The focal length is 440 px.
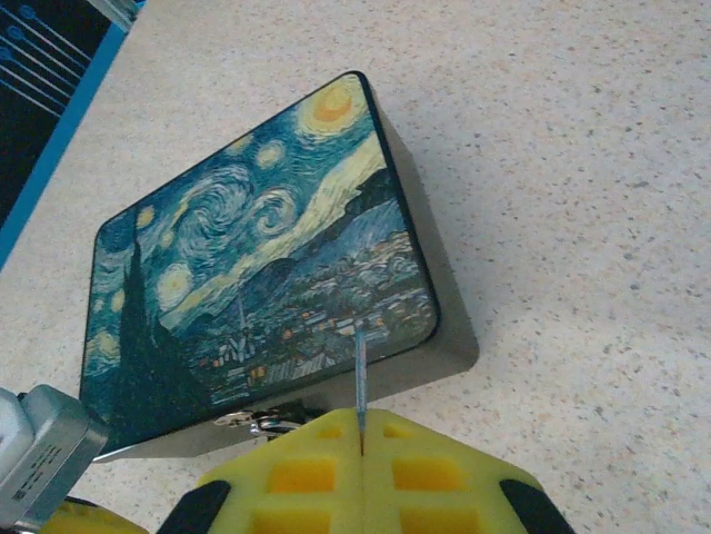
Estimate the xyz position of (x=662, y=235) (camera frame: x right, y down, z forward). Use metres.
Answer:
(0.164, -0.019, 0.231)

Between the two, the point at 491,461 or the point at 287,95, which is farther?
the point at 287,95

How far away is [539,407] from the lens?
0.231 metres

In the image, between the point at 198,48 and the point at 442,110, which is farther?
the point at 198,48

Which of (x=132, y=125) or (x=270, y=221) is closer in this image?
(x=270, y=221)

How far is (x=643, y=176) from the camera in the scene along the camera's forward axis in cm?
24.6

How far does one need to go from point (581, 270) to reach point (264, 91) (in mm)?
349

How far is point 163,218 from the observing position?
30.3cm

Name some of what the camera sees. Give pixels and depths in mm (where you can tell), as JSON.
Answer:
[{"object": "key", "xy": [361, 373]}, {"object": "box", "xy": [268, 268], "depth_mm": 239}]

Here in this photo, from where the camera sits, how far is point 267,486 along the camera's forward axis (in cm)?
6.5

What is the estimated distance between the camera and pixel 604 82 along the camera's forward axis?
0.904 ft

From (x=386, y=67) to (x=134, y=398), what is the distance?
319 millimetres

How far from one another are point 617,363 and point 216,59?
51.5cm

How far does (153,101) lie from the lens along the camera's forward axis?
550mm

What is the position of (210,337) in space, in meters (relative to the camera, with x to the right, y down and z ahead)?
(-0.082, 0.037, 0.242)

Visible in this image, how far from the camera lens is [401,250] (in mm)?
202

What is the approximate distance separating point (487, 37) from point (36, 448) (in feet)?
1.222

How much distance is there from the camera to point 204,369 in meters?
0.236
